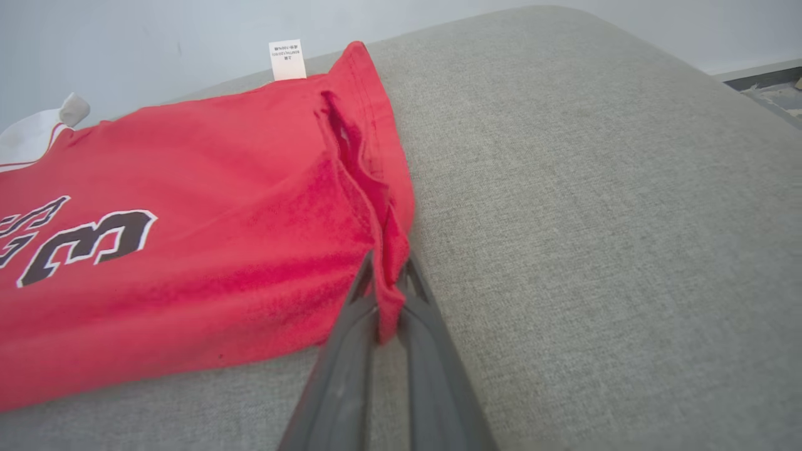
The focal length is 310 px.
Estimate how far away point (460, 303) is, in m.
0.121
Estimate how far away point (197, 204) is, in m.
0.151
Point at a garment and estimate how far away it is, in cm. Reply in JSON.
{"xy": [282, 158], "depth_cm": 17.1}
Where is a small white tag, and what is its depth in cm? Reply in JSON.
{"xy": [285, 49], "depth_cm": 28.8}
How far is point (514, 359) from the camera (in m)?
0.107
